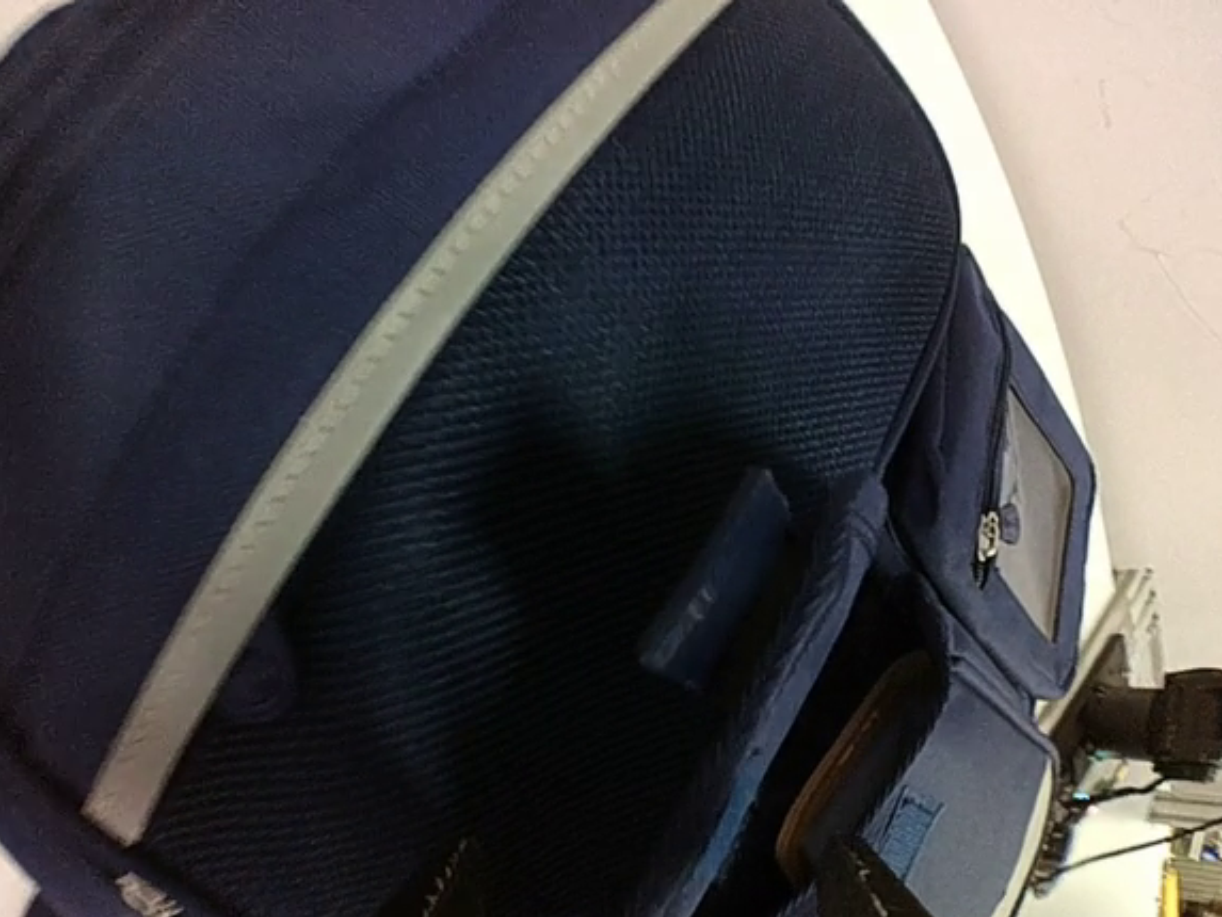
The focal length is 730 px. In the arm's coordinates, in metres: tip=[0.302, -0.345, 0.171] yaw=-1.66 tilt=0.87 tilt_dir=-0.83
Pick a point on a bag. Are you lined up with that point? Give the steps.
Bag: at (478, 361)
Going straight down, the gripper lands at: (583, 831)
Error right in the image ≈ -0.025 m
Error up in the image ≈ 0.070 m
Image right, in the arm's axes = (cos(yaw), sin(yaw)) = (cos(-1.66), sin(-1.66)) = (-0.089, -0.996)
Image up, in the arm's axes = (-sin(yaw), cos(yaw)) = (0.996, -0.089)
Move = error right * image right + error up * image up = -0.025 * (-0.089, -0.996) + 0.070 * (0.996, -0.089) = (0.072, 0.019) m
Goal = tip + move = (0.302, -0.345) + (0.072, 0.019) = (0.374, -0.326) m
Distance to move = sqrt(0.072^2 + 0.019^2) = 0.074 m
Lined up (within 0.02 m)? 0.074 >= 0.02, so no
